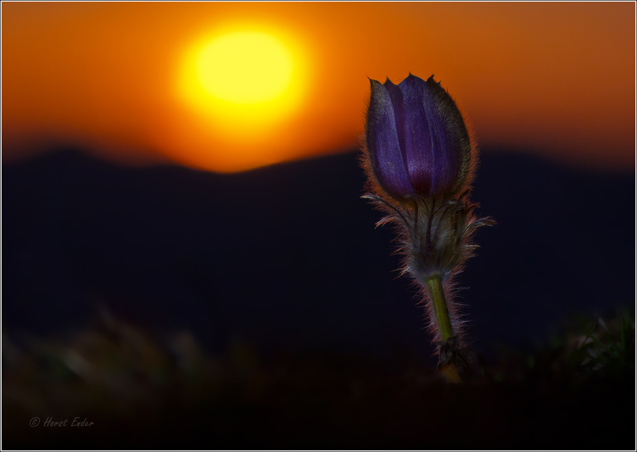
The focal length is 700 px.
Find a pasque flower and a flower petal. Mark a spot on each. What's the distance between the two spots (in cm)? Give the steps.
Pasque flower: pixel (425, 194), depth: about 22.8 cm
Flower petal: pixel (418, 135), depth: about 22.0 cm
Offset across the image: about 1.8 cm
Depth offset = 22.8 - 22.0 = 0.8 cm
Total distance = sqrt(offset across the image^2 + depth offset^2) = sqrt(1.8^2 + 0.8^2) = 2.0 cm
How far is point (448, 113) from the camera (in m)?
0.222
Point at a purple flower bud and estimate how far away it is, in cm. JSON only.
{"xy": [417, 139], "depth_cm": 22.1}
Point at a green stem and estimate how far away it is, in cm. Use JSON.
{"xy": [440, 306], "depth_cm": 23.0}
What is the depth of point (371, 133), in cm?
22.8
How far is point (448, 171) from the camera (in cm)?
22.3
